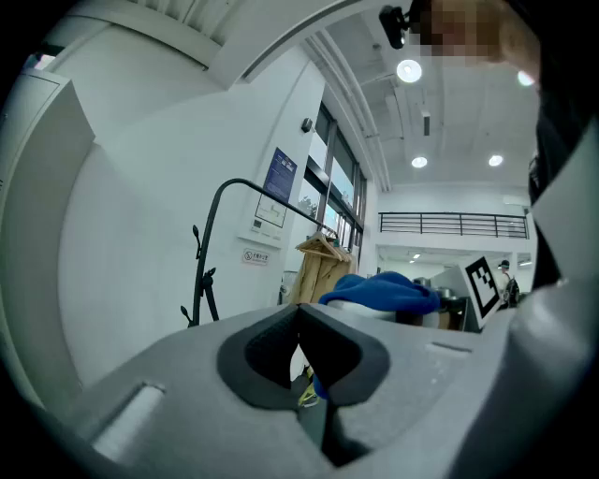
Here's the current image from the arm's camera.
- Does pixel column 411, row 160 or the pole at column 201, row 272 sit farther from the camera?
[A] pixel column 411, row 160
[B] the pole at column 201, row 272
- A
- Depth to pixel column 292, row 248, please.
[A] 7.92 meters
[B] 0.93 meters
[C] 1.90 meters
[D] 3.88 meters
- C
- With pixel column 172, row 283 as zero, what's the depth of pixel column 343, row 142?
[A] 2.61 meters
[B] 5.24 meters
- A
- Which object, pixel column 386, row 306 or pixel column 294, row 293, has more distance to the camera?
[A] pixel column 294, row 293
[B] pixel column 386, row 306
- A
- Pixel column 416, row 216 closer than 8.2 meters to the lens?
[A] Yes
[B] No
- A
- Between pixel column 343, row 142 and pixel column 294, row 293, what's the distance?
[A] 3.83 meters
[B] 2.70 meters
- A
